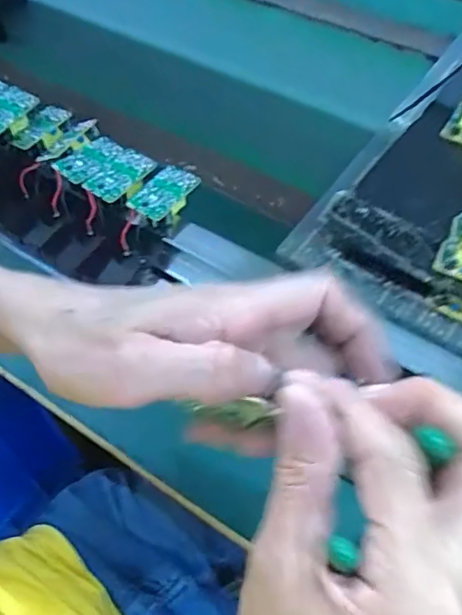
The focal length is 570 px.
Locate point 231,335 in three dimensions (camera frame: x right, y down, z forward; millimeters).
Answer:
(0, 11, 228)

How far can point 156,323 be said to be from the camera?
0.222 meters

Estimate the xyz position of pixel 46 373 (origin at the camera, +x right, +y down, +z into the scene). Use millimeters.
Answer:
(-77, 28, 236)

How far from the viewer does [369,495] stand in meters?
0.189

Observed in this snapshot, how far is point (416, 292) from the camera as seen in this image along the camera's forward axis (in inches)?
21.13

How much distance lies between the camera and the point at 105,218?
1.714ft

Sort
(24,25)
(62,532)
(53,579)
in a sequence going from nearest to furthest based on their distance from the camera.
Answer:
(53,579), (62,532), (24,25)

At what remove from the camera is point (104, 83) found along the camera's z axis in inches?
35.61

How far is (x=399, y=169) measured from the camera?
1.996ft

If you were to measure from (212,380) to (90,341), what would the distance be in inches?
2.04

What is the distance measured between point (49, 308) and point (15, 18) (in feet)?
2.570

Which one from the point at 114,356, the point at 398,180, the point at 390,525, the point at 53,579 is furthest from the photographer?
the point at 398,180

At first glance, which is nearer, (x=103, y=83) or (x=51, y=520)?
(x=51, y=520)

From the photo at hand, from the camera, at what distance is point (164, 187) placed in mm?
517

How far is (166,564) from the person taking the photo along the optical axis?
0.519m

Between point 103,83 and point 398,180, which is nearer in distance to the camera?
point 398,180

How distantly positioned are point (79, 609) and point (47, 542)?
82 millimetres

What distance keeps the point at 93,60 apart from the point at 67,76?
4.8 centimetres

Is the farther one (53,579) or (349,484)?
(53,579)

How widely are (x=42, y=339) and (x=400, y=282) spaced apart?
38.3 cm

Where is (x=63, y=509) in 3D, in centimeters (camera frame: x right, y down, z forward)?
(-16.6, 20.1, 55.1)

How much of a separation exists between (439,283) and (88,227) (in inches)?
12.58

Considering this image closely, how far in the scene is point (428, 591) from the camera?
173 mm
